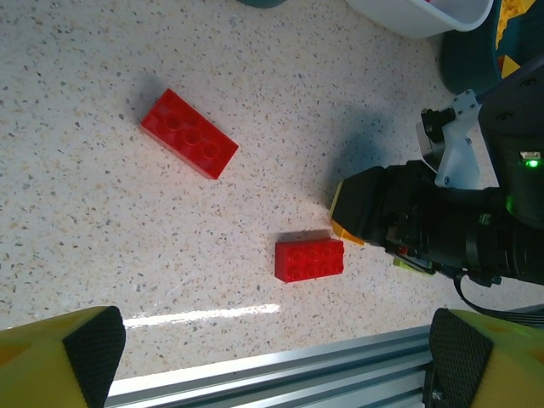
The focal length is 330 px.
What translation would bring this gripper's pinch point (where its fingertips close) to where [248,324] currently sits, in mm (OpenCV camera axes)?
(-22, 72, 198)

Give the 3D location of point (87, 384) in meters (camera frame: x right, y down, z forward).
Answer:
(-0.043, 0.042, 0.077)

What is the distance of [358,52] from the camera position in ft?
1.069

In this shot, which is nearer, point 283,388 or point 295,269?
point 295,269

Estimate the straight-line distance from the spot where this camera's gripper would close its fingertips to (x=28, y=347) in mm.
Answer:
58

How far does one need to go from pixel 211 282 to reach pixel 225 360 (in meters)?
0.072

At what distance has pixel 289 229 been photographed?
303mm

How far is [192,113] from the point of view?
0.758 feet

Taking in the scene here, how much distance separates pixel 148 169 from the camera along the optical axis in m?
0.241

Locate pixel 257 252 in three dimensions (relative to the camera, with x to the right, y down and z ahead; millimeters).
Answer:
(-12, 43, 290)

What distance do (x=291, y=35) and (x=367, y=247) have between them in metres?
0.222

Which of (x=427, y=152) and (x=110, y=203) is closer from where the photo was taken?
(x=110, y=203)

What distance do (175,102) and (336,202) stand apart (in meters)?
0.153

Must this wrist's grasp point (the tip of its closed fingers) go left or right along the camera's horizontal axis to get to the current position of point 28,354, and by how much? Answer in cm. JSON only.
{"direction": "left", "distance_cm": 4.9}

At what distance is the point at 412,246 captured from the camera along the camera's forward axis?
23.1 centimetres

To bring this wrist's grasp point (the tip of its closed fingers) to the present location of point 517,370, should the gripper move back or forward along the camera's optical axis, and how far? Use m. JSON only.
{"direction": "back", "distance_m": 0.031}

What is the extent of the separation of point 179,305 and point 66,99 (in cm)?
16.7

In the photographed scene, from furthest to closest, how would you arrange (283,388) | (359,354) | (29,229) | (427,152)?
(359,354) > (283,388) > (427,152) > (29,229)

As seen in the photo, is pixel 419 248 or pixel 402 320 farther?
pixel 402 320

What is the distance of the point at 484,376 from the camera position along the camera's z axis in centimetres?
7.1

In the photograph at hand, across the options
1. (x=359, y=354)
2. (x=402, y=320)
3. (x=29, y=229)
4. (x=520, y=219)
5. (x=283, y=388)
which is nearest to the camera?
(x=520, y=219)

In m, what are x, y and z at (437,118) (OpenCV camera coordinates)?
(0.132, -0.068, 0.263)

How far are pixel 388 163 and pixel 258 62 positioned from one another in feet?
0.581

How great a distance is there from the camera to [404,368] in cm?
40.1

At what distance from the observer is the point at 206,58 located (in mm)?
255

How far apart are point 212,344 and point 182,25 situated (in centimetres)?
25.3

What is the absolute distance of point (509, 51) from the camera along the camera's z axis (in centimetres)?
44.1
